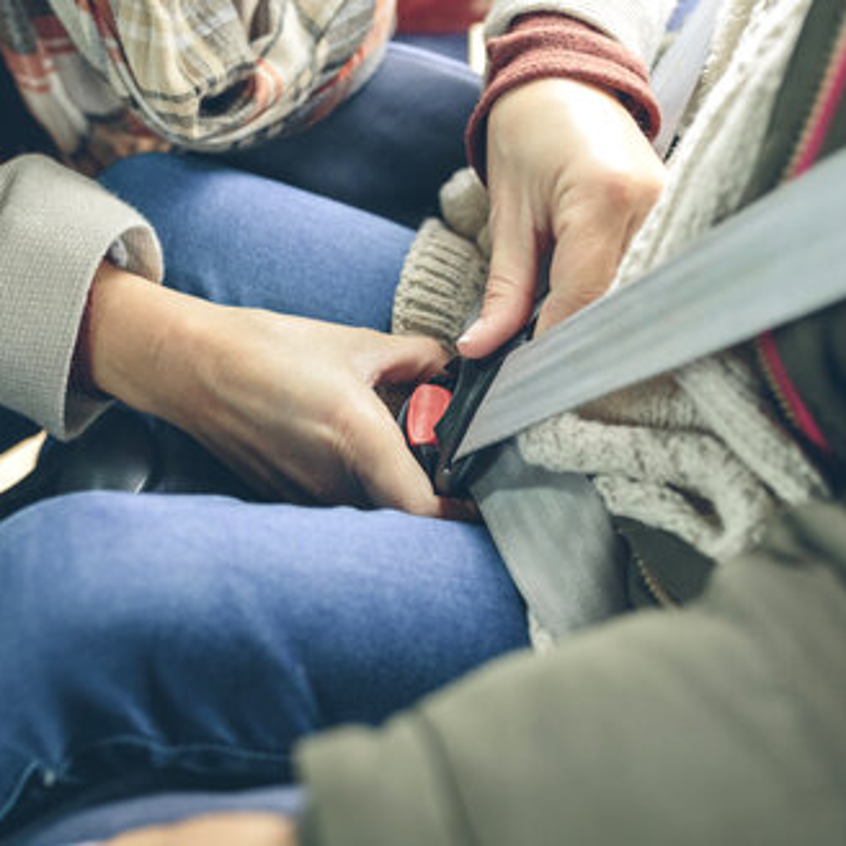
the black buckle near column 455, row 421_width: 4.5 centimetres
the knit cuff near column 560, row 60 est. width: 8.7 centimetres
Euclidean distance the black buckle near column 455, row 421 to the knit cuff near column 560, row 60: 18.4 centimetres
